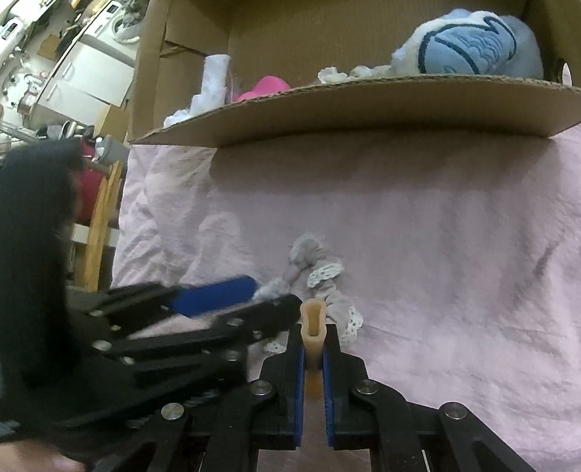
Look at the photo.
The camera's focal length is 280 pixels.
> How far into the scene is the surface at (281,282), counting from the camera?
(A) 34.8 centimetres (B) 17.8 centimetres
B
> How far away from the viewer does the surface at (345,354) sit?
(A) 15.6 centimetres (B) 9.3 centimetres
B
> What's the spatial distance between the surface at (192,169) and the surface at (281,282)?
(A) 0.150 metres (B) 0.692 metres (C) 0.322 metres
A
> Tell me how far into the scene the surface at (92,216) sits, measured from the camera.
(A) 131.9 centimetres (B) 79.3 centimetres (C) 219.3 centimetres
A
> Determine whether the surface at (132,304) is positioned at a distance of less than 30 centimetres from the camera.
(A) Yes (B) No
A
